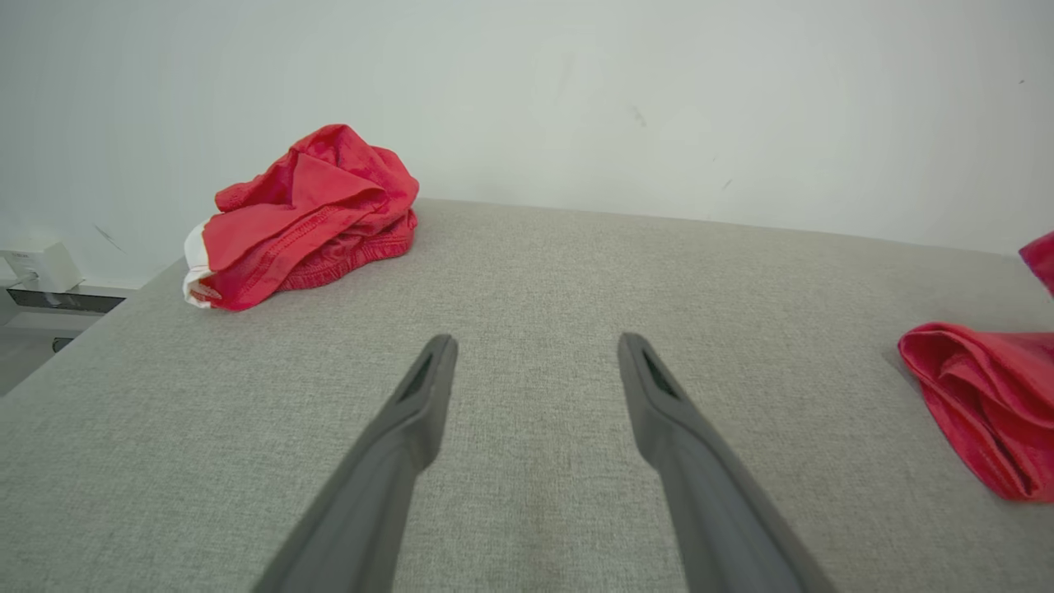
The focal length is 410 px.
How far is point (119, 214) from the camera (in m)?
0.698
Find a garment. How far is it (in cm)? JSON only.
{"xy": [316, 219], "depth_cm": 27.0}
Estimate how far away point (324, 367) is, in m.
0.226
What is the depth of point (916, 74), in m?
0.525
